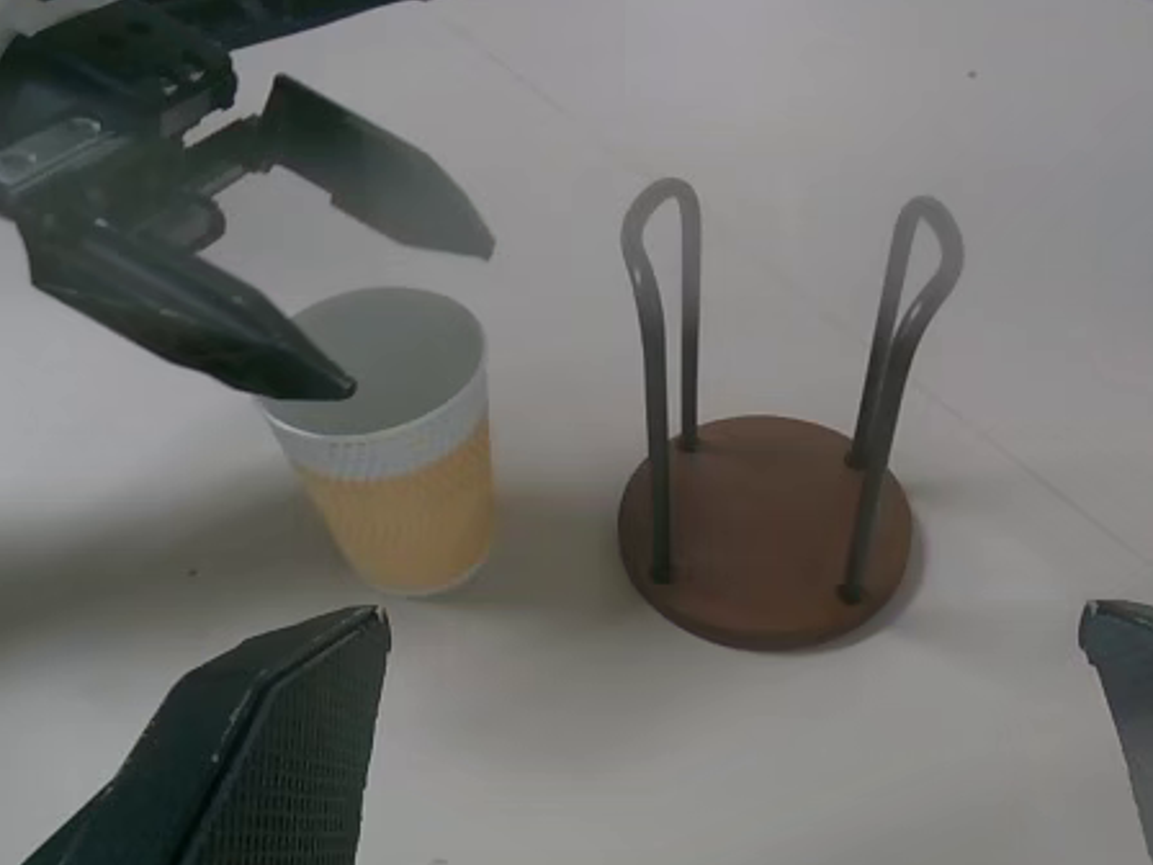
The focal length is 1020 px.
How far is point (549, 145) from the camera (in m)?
0.560
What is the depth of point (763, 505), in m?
0.370
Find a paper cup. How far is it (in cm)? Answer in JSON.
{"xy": [392, 464], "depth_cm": 29.6}
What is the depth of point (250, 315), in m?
0.226
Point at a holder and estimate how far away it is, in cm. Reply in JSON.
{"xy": [788, 554], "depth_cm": 35.5}
